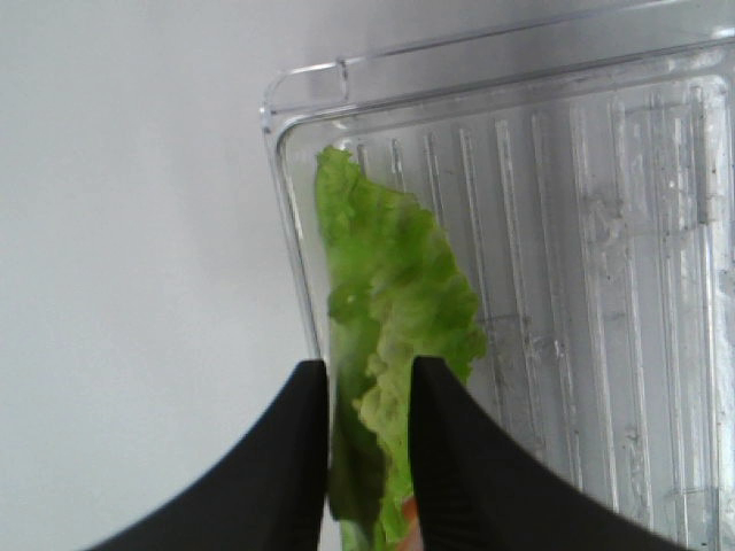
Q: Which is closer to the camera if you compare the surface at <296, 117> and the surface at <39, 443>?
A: The surface at <296, 117>.
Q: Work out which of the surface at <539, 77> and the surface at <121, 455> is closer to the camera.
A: The surface at <539, 77>.
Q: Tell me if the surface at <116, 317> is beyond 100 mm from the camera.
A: Yes.
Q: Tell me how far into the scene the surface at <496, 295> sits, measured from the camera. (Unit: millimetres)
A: About 186 mm.
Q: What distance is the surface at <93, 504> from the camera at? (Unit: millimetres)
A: About 213 mm.
